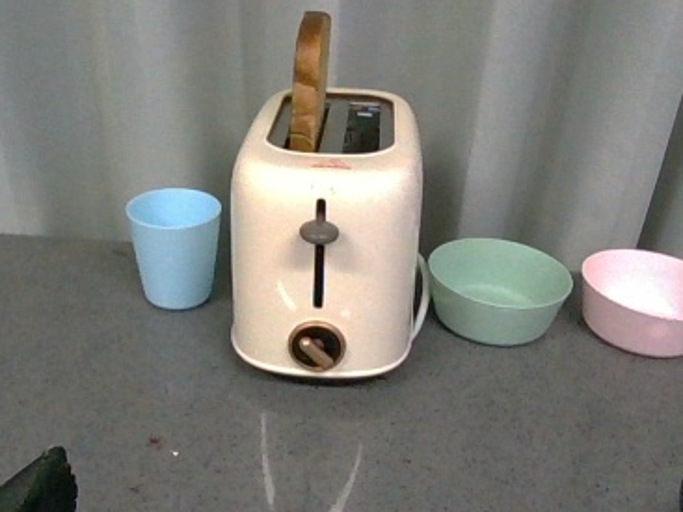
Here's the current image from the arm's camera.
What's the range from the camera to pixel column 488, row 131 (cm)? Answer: Roughly 68.3 cm from the viewpoint.
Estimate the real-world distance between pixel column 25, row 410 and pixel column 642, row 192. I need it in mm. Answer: About 562 mm apart.
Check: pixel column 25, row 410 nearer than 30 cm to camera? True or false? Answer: False
